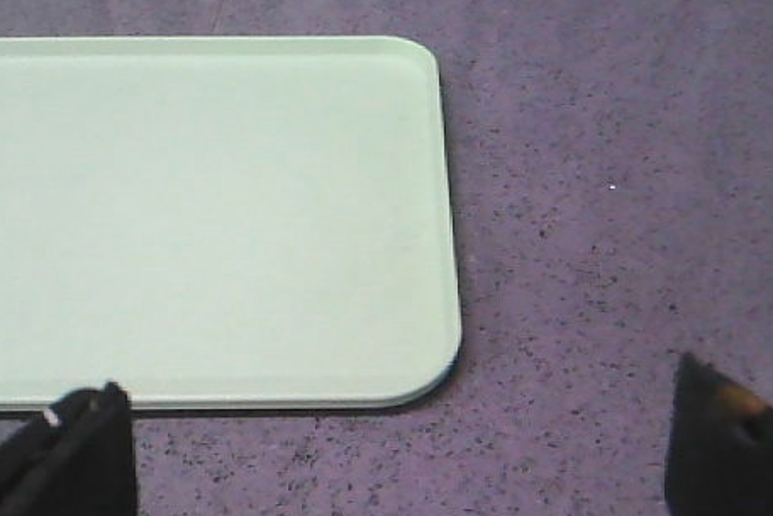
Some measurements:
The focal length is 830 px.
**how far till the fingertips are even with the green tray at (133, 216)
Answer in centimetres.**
27.5cm

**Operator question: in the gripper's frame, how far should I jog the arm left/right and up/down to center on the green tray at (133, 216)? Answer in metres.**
Left: 0.123m; down: 0.071m

